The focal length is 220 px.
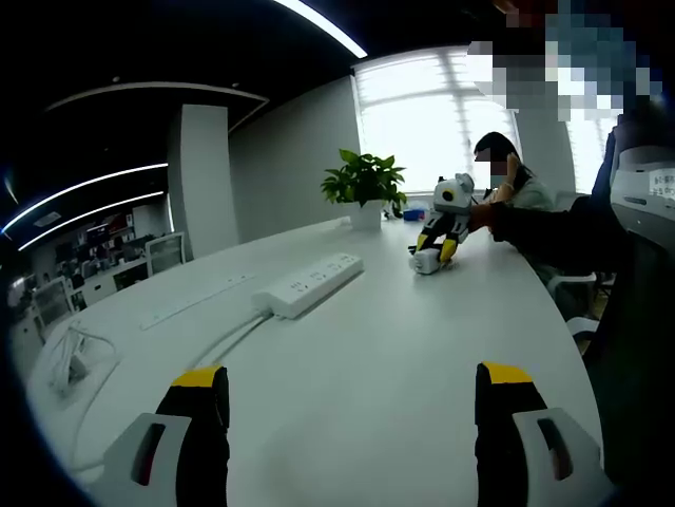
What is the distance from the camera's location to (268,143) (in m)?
2.902

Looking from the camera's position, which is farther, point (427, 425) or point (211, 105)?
point (211, 105)

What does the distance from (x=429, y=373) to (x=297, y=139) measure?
123.81 inches

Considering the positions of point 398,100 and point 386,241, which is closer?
point 386,241

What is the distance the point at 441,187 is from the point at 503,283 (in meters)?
0.220

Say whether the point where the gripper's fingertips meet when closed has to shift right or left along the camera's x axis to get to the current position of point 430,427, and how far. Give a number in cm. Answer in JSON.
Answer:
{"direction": "right", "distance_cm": 6.0}

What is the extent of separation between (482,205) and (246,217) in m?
3.796

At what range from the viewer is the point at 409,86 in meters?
1.817

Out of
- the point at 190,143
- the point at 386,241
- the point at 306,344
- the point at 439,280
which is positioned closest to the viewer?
the point at 306,344

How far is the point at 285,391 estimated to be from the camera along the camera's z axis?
0.164 meters

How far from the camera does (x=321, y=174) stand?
263.3 cm

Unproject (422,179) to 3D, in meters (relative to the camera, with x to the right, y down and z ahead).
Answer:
(0.797, -0.897, 2.137)

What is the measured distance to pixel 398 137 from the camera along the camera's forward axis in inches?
83.40

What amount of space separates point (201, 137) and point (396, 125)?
2701mm

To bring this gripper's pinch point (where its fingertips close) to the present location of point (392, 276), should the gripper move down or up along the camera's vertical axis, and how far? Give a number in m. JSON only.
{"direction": "up", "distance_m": 0.029}

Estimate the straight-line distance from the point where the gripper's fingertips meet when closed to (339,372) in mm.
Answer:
76

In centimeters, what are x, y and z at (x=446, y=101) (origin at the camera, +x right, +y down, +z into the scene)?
(104.1, -168.9, 169.4)

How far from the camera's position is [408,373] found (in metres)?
0.172

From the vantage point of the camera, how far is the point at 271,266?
1.794 ft

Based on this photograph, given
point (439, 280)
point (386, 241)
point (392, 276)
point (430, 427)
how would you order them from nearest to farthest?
point (430, 427)
point (439, 280)
point (392, 276)
point (386, 241)

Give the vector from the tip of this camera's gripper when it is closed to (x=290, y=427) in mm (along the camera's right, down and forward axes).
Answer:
(-38, 68, 4)

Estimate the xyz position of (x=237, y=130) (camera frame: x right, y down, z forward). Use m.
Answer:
(-1.974, -2.424, 3.163)

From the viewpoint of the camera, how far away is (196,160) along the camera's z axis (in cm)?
238.0

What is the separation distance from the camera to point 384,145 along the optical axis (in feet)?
7.316

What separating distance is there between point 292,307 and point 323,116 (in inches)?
113.05

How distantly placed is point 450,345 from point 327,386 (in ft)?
0.409
